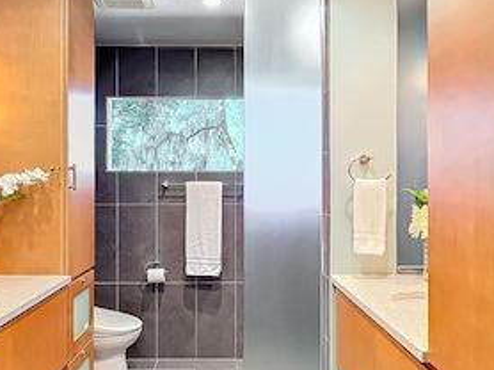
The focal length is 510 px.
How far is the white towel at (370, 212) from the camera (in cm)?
234.6
